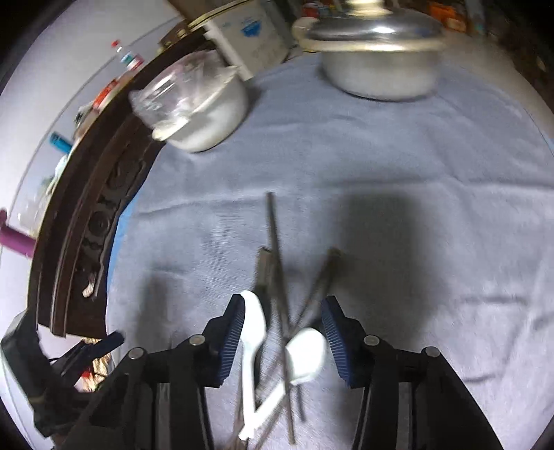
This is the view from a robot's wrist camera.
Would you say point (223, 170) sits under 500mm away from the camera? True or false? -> True
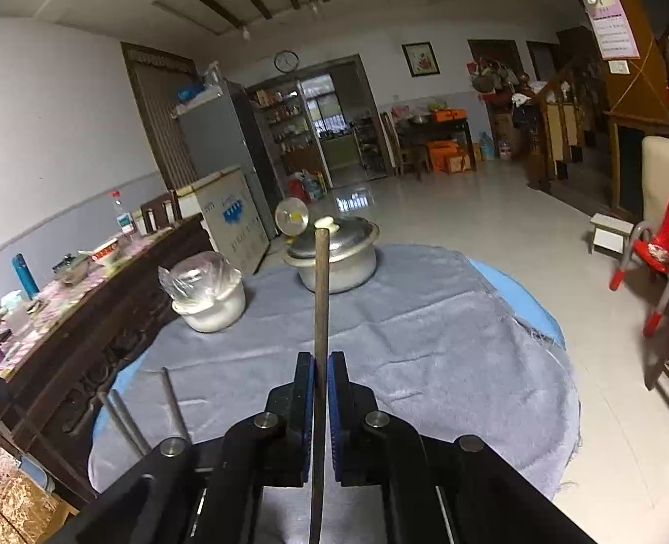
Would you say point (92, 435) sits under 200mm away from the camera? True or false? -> False
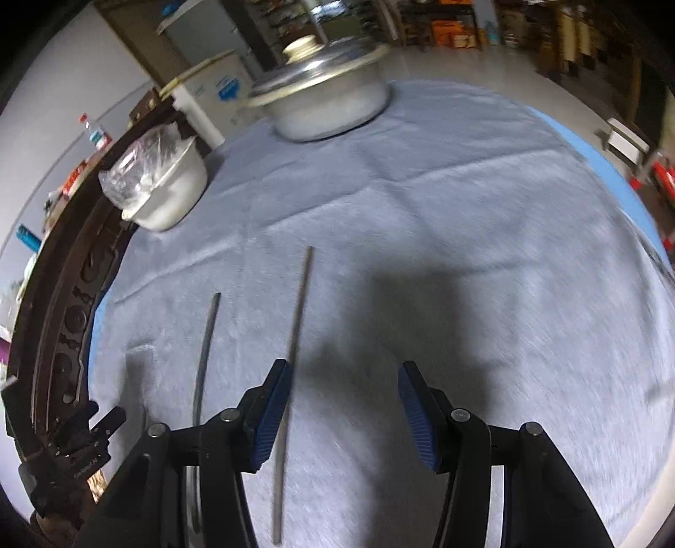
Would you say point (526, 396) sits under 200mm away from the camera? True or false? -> True
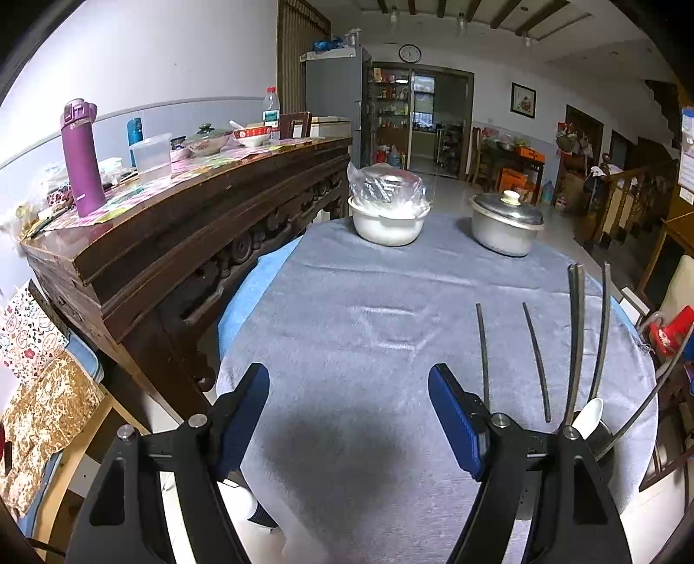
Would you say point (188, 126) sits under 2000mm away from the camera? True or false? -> True
